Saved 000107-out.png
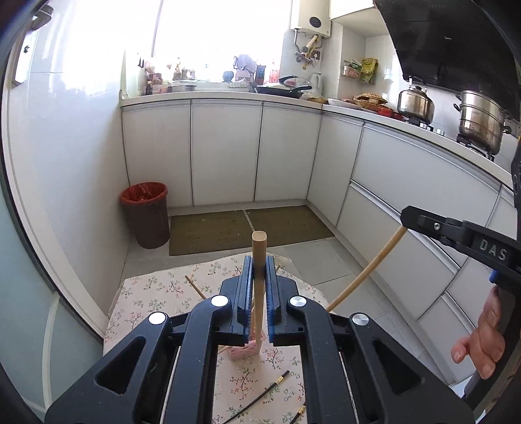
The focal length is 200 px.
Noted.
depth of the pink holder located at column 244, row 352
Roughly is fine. 34 cm.
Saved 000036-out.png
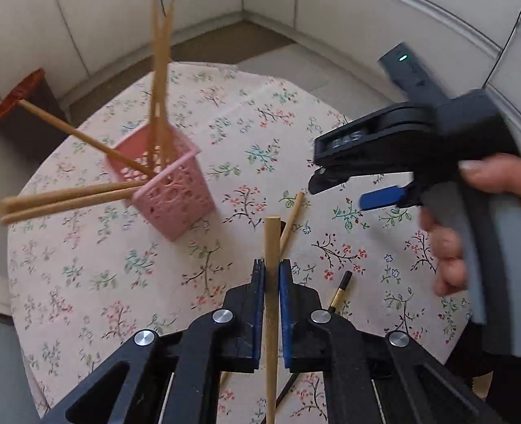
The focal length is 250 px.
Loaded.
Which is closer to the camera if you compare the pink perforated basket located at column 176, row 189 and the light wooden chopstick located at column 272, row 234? The light wooden chopstick.
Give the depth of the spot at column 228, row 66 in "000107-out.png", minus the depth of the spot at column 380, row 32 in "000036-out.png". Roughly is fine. 76 cm.
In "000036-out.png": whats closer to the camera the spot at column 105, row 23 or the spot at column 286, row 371 The spot at column 286, row 371.
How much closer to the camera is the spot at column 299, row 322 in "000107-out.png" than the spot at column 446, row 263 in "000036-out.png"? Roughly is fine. 4 cm.
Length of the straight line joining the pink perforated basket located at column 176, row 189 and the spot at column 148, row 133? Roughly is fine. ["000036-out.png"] 7 cm.
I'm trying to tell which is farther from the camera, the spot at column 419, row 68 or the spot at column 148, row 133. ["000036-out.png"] The spot at column 148, row 133.
